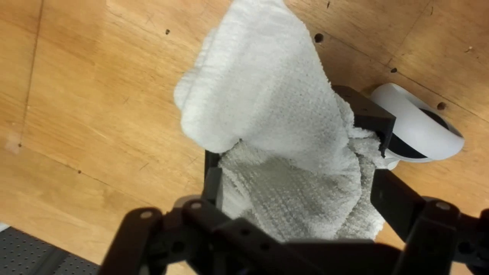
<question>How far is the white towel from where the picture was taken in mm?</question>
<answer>Approx. 176 mm.</answer>
